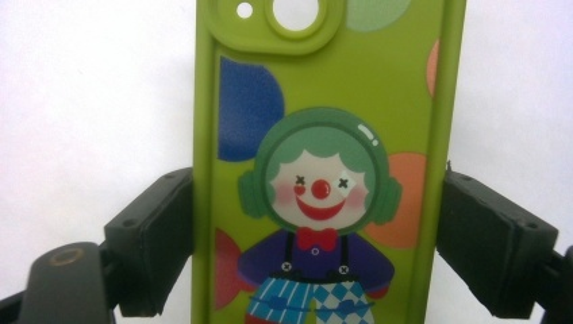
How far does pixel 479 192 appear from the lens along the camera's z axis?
72mm

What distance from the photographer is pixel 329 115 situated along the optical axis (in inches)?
2.86

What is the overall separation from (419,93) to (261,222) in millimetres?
52

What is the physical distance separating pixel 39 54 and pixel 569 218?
29.7 cm

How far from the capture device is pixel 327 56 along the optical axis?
0.234ft

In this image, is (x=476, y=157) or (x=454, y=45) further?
(x=476, y=157)

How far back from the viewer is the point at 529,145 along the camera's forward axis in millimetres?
151

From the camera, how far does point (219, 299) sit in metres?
0.082

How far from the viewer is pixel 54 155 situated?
16.1cm

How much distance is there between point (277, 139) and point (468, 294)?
13.4 cm

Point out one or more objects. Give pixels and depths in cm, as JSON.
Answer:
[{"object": "green phone case", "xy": [325, 135], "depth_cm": 7.3}]

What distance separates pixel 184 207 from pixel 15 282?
150mm

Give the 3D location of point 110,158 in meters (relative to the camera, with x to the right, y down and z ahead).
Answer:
(-0.096, -0.002, 0.160)

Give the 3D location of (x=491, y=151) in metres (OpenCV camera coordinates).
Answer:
(0.106, -0.005, 0.151)

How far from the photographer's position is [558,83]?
0.156 metres

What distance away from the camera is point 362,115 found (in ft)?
0.240

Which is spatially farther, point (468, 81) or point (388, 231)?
point (468, 81)

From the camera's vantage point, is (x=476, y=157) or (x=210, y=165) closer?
(x=210, y=165)
